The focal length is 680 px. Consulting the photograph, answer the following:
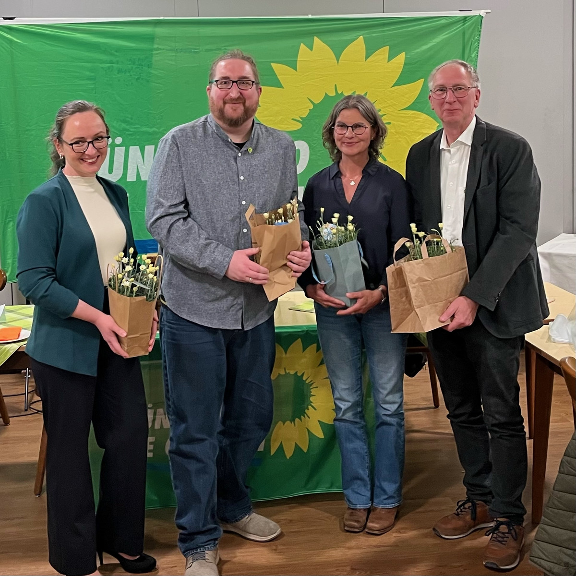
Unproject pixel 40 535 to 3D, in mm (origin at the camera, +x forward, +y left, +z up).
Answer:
(2602, 949, -947)

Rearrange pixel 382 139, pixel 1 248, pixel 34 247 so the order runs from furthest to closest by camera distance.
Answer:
pixel 1 248
pixel 382 139
pixel 34 247

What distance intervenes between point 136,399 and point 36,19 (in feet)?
8.36

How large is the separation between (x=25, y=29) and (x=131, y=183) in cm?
99

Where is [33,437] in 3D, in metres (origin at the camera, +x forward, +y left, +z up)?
(3.65, 1.37, -0.80)

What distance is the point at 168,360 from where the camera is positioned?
2.22m

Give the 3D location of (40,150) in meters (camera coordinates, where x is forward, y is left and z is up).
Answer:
(3.81, 1.39, 0.77)

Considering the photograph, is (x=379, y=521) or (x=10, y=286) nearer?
(x=379, y=521)

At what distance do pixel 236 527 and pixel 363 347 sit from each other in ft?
2.71

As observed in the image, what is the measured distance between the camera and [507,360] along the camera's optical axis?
7.40 ft

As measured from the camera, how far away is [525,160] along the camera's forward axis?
219 cm

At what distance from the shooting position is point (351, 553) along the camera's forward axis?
2402 mm

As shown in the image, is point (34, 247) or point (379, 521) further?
point (379, 521)

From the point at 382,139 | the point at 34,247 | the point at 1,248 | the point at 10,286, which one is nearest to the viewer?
the point at 34,247

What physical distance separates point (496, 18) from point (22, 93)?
335cm

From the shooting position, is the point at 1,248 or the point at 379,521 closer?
the point at 379,521

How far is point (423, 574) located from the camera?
226cm

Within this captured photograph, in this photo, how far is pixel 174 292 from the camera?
2.18 meters

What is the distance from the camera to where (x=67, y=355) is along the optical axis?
2.03 metres

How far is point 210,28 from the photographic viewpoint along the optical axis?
3.88 metres

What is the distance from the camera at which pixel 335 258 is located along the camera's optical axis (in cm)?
234

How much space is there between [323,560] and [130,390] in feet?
2.96

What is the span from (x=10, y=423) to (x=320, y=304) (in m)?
2.28
